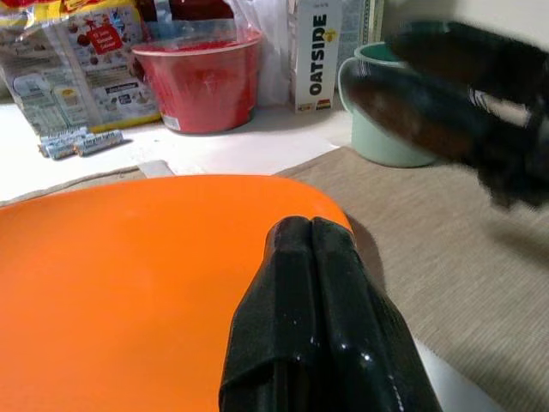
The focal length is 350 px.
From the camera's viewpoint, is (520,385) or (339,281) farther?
(520,385)

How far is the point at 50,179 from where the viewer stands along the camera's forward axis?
30.1 cm

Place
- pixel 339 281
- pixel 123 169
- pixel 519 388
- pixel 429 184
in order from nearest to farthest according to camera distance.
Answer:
pixel 339 281 → pixel 519 388 → pixel 429 184 → pixel 123 169

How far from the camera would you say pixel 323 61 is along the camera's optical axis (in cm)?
36.5

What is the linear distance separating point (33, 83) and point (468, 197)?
0.405 meters

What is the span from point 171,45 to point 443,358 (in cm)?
33.5

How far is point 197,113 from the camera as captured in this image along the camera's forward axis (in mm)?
349

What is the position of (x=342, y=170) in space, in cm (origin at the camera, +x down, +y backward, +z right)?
(-2.8, -27.8, 5.2)

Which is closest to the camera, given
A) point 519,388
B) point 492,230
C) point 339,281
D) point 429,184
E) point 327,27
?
point 339,281

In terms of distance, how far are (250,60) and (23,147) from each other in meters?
0.254

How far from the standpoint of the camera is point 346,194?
0.815ft

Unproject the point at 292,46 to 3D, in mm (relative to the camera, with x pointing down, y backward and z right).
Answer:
(-162, -354, 16)

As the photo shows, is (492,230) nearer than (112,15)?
Yes

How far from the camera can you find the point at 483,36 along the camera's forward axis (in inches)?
5.52

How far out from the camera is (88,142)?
0.338 meters

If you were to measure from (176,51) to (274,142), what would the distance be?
120mm

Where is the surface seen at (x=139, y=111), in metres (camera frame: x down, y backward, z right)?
(-0.106, -0.390, -0.154)

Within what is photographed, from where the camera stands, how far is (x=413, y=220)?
220 millimetres

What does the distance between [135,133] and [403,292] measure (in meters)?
0.324

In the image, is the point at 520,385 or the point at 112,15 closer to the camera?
the point at 520,385

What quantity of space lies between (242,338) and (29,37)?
0.390 m

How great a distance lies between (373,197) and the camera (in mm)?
243

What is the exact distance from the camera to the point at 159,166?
30.9 centimetres
